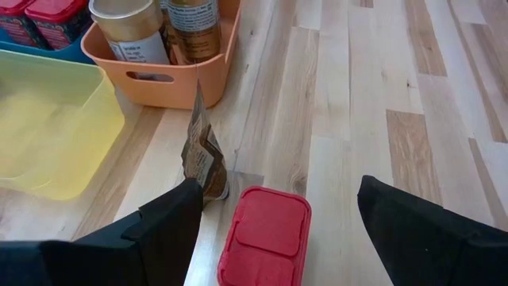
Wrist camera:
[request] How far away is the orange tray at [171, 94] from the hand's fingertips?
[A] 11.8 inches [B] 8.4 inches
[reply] B
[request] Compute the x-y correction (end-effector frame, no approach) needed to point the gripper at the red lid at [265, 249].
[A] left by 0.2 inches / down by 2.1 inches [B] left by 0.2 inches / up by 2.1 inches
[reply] A
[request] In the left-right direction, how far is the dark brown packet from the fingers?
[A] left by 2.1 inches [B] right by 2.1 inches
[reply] A
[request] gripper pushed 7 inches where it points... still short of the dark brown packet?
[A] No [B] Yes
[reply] A
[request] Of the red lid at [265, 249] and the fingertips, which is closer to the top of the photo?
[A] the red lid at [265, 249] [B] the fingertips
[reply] B
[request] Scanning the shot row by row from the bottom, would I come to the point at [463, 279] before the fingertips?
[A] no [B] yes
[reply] B
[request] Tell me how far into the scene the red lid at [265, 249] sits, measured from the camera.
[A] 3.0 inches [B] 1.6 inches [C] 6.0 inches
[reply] C
